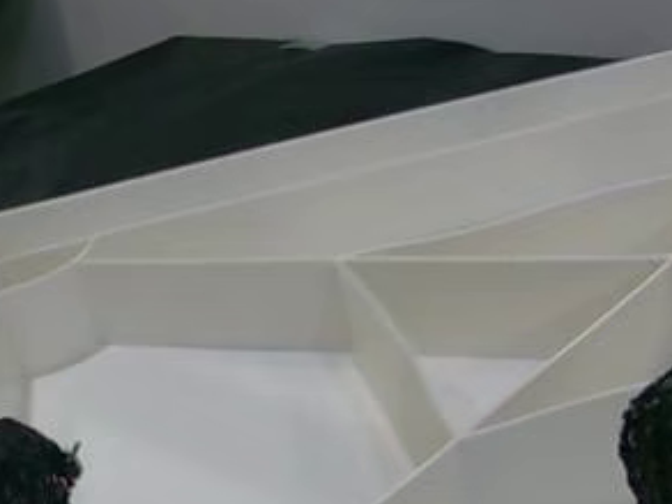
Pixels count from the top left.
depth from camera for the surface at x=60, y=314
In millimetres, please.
About 311 mm.
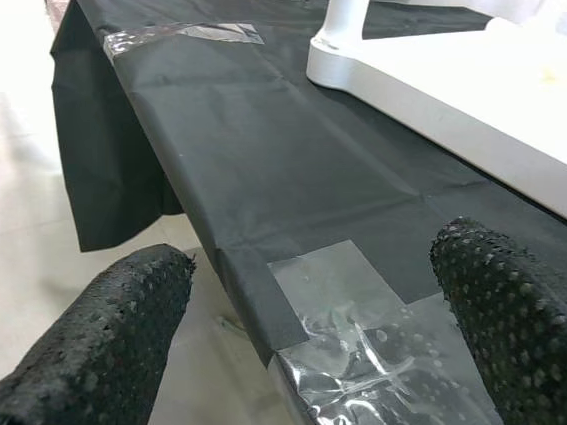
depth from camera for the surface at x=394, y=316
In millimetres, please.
About 191 mm.
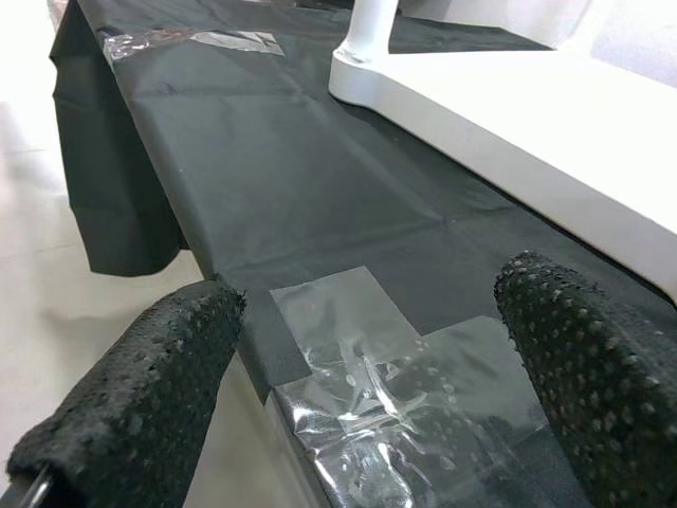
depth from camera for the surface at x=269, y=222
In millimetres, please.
About 229 mm.
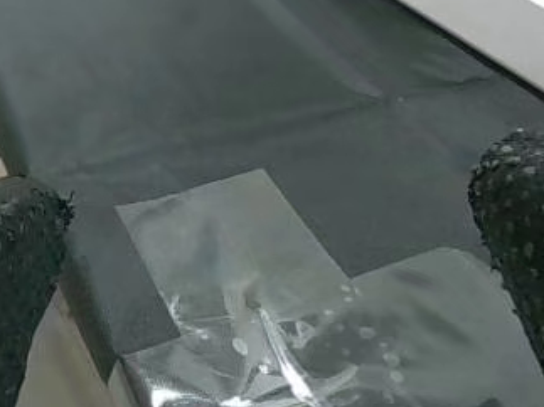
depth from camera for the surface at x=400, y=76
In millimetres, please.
About 289 mm.
